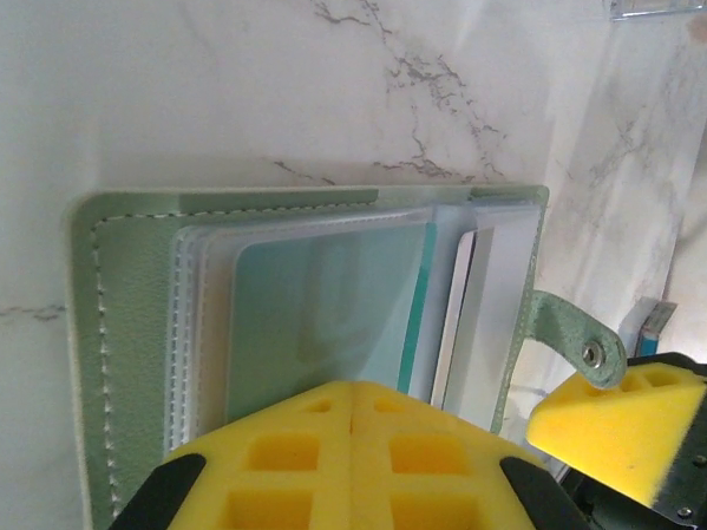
(1) How far does the camera sit from the spot at pixel <704, 325>? No need to be exact.
Solution: about 587 mm
(2) Can you estimate how far the spot at pixel <44, 433> is from the spot at pixel <672, 508>? No need to be exact.
Solution: about 220 mm
(3) Let me check the distance from the spot at pixel <353, 413> to the spot at pixel <679, 23>. No need to be exact.
Solution: about 346 mm
(4) What's the depth of the spot at pixel <169, 197> in this frame? No need to be exact.
Solution: about 67 mm
(5) Can you tell me whether the spot at pixel <679, 23> or the spot at pixel <353, 413> is closer to the camera?
Solution: the spot at pixel <353, 413>
(6) Work out whether the spot at pixel <198, 380> or the spot at pixel <672, 508> is the more distant one.
Solution: the spot at pixel <672, 508>
